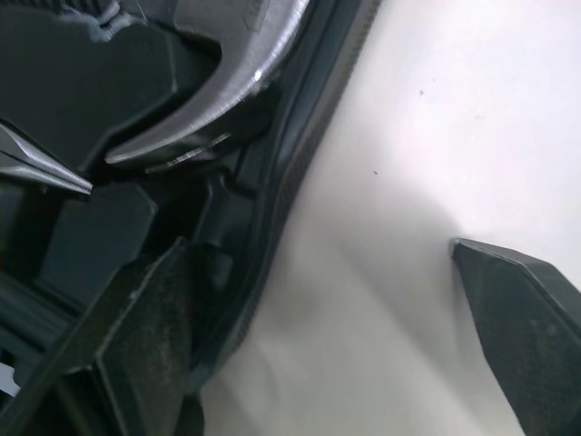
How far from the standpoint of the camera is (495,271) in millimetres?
77

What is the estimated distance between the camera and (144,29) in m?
0.09

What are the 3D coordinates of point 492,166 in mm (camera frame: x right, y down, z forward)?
(54, -14, 95)

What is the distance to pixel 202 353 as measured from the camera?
0.10 metres

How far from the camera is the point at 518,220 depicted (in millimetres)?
93

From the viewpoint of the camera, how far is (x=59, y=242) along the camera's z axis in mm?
95

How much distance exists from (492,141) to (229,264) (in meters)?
0.08

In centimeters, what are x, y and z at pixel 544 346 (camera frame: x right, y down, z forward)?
(4.5, 2.3, 6.3)

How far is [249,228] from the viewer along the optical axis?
0.09 meters

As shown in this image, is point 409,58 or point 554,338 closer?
point 554,338

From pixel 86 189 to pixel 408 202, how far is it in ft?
0.28

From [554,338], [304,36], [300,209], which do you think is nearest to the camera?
[554,338]

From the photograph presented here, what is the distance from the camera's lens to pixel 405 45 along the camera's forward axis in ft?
0.33

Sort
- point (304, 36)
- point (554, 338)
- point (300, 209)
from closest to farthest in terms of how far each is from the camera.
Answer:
1. point (554, 338)
2. point (304, 36)
3. point (300, 209)

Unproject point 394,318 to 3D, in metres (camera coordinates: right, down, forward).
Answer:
(0.029, 0.028, 0.100)

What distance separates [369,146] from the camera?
10.2cm

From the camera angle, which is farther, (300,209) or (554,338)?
(300,209)

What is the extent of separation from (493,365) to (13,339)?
0.12 meters

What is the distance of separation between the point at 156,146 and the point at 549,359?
0.293 ft

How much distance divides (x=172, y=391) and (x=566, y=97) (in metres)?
0.12

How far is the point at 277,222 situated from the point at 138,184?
3.6 cm

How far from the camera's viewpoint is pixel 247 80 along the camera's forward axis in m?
0.08
